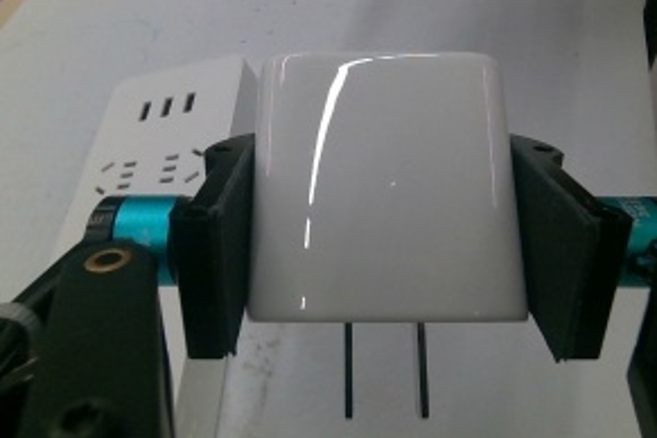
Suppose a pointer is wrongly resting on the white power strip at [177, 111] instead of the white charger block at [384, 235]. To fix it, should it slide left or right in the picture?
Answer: right
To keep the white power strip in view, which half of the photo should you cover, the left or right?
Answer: right
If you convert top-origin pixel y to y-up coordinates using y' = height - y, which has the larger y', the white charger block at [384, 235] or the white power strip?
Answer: the white power strip
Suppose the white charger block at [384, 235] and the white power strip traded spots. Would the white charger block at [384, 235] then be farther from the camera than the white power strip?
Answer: yes
